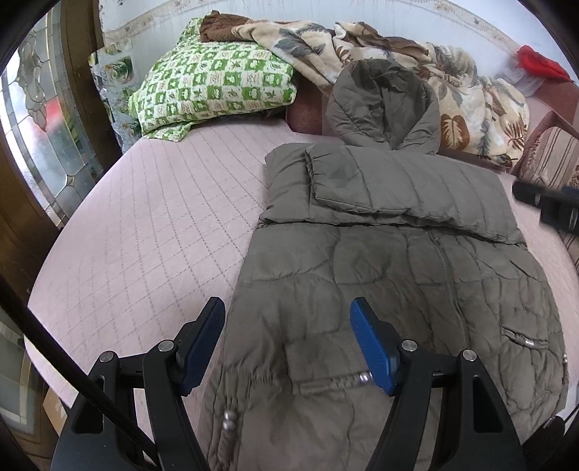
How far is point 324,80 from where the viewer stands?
0.430 m

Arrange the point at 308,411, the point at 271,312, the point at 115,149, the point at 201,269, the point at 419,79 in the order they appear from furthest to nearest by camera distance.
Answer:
the point at 115,149 > the point at 419,79 > the point at 201,269 > the point at 271,312 > the point at 308,411

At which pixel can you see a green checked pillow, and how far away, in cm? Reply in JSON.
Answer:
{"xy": [214, 91], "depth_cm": 43.5}

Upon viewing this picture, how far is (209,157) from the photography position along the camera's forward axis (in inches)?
18.30

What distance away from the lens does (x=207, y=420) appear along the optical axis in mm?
143

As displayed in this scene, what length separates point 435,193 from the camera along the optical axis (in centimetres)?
26.7

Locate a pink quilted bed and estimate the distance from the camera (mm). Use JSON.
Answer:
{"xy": [152, 232], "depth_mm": 321}

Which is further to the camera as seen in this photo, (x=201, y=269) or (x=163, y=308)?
(x=201, y=269)

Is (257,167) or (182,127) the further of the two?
(182,127)

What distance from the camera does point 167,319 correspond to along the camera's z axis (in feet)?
0.747

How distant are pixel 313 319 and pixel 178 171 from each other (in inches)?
16.76

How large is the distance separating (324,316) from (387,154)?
0.277 m

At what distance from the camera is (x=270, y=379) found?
16.4cm

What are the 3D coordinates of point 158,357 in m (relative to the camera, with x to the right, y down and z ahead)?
(-0.047, 0.041, 0.063)

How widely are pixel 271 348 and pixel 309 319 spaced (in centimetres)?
4.5

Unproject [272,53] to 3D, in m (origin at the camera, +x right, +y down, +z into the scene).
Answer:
(-0.038, -0.461, 0.396)

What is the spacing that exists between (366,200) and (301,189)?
3.45 inches

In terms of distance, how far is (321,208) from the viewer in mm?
277

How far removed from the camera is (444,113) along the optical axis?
0.427 m
